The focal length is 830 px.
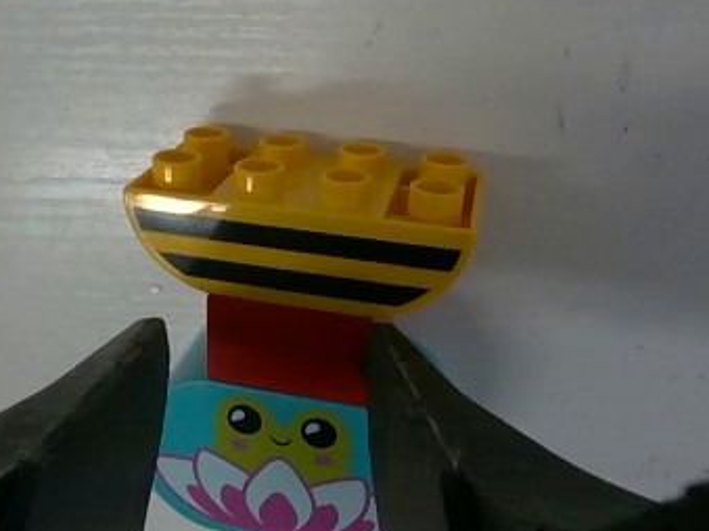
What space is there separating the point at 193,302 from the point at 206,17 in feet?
0.213

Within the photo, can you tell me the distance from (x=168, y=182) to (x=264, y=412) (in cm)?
4.7

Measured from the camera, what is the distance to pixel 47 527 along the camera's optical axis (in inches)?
3.20

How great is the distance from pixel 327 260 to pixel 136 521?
2.05 inches

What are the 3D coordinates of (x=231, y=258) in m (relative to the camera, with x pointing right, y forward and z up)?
(-0.022, 0.144, 0.001)

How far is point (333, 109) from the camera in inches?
6.45

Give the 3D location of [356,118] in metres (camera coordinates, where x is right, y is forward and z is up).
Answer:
(0.000, 0.164, 0.029)

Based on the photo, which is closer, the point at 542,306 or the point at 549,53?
the point at 549,53

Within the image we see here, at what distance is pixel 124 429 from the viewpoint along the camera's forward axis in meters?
0.115

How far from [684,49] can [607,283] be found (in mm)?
47

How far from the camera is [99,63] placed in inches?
6.64

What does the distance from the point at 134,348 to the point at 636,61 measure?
0.332 ft

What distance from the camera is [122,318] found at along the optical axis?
195mm

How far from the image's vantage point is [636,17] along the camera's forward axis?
0.482 feet

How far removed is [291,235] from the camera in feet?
0.459

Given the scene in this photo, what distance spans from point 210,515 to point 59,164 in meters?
0.084

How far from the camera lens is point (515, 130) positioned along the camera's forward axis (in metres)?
0.159

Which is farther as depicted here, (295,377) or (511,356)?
(511,356)

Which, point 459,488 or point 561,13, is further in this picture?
point 561,13

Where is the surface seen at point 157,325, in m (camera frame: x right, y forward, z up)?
(-0.035, 0.145, -0.011)

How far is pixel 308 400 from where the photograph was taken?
15.3 cm

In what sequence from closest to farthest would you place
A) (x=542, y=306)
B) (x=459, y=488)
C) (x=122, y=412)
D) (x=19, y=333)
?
1. (x=459, y=488)
2. (x=122, y=412)
3. (x=542, y=306)
4. (x=19, y=333)

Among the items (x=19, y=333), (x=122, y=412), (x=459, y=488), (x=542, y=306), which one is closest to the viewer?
(x=459, y=488)
